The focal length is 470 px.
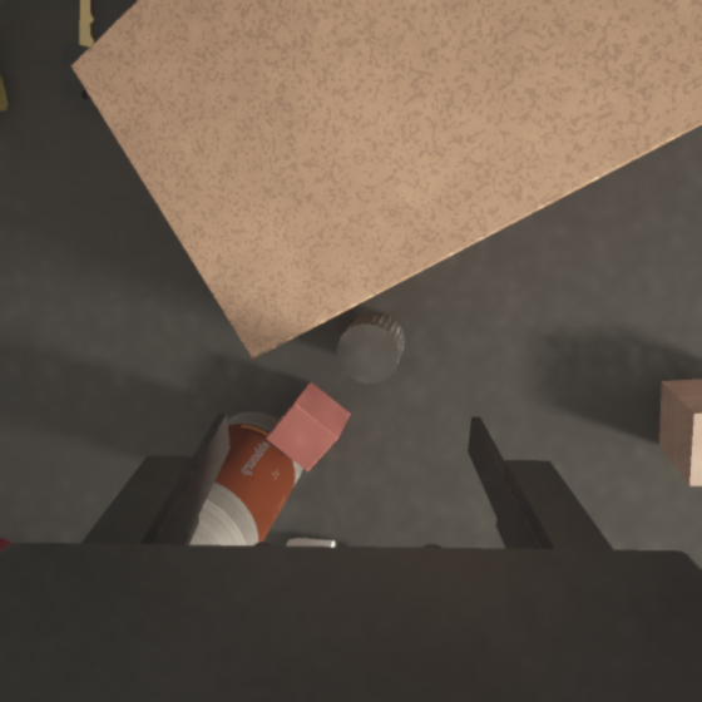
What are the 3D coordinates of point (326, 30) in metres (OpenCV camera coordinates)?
(-0.007, -0.095, 0.138)

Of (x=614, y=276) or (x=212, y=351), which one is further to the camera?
(x=212, y=351)

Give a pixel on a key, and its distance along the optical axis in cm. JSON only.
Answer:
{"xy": [73, 53], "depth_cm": 21.6}

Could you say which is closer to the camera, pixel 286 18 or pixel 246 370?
pixel 286 18

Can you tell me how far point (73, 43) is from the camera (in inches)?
8.44

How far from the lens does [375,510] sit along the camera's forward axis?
0.265 metres

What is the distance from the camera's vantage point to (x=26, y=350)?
0.285 metres

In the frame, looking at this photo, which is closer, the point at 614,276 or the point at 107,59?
the point at 107,59

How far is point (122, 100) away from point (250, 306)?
0.081m

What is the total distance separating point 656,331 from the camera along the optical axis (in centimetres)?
20.1

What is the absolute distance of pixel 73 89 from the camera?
22.2 cm

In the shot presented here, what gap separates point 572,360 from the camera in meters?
0.213

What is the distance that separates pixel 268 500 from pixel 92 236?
0.168 meters

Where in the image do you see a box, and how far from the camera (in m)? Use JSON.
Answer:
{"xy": [377, 129], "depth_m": 0.144}

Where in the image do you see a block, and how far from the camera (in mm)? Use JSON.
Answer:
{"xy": [309, 426], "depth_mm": 225}

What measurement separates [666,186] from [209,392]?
237mm

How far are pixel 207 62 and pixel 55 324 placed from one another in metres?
0.194

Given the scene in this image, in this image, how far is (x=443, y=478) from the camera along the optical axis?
9.79 inches

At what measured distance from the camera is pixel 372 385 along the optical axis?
24.0cm

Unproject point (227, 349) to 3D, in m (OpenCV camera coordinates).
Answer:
(-0.067, -0.001, 0.253)
